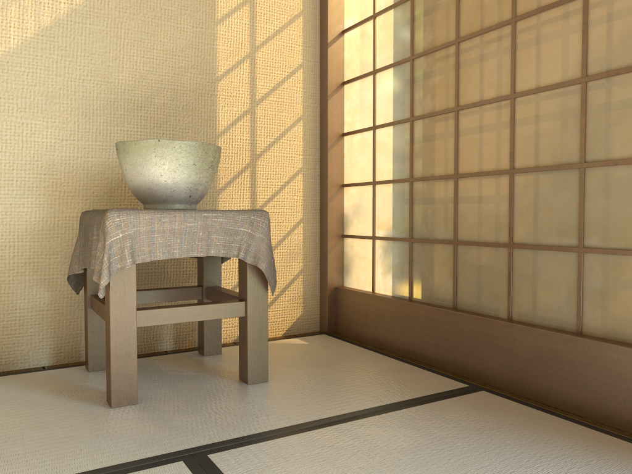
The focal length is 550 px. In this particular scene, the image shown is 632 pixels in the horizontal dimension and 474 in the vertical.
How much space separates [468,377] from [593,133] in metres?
0.92

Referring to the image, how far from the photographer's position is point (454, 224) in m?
2.06

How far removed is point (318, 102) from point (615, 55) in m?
1.45

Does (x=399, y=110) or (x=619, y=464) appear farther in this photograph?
(x=399, y=110)

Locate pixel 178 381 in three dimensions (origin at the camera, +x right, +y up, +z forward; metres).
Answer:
(-0.48, -0.50, 1.89)

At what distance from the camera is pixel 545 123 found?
5.65 feet

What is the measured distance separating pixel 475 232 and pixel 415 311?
0.42 meters

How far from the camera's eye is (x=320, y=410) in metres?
1.61

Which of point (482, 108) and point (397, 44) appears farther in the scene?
point (397, 44)

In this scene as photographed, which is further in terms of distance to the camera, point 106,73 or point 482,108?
point 106,73

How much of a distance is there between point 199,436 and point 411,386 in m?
0.75

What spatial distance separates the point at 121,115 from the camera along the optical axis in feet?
7.33

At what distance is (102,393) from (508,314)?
1363 millimetres

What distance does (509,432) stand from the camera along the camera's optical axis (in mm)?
1447

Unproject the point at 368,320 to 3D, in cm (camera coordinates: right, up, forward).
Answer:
(24, -38, 247)

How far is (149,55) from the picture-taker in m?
2.28

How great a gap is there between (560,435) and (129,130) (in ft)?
6.19

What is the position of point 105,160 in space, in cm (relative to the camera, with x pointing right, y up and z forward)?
(-85, 31, 221)

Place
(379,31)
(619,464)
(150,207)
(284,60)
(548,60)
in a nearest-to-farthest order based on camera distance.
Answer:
(619,464)
(548,60)
(150,207)
(379,31)
(284,60)

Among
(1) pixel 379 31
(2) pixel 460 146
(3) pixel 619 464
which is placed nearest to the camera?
(3) pixel 619 464

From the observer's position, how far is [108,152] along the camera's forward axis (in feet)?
7.26

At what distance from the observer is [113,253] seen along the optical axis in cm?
160

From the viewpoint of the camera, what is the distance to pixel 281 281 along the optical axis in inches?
104
